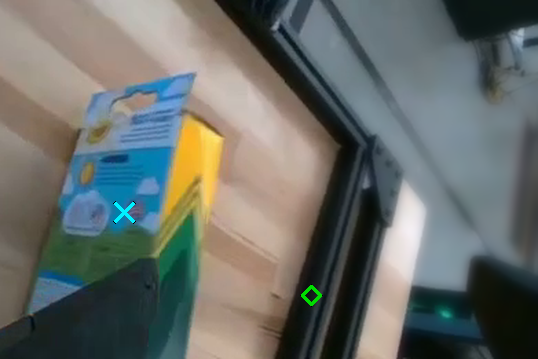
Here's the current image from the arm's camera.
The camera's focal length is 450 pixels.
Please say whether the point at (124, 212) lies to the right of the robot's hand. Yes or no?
No.
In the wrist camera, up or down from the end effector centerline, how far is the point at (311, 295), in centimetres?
12.3 cm down.
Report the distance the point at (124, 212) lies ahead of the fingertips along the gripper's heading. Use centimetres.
5.7 cm.
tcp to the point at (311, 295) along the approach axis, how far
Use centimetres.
18.5 cm.
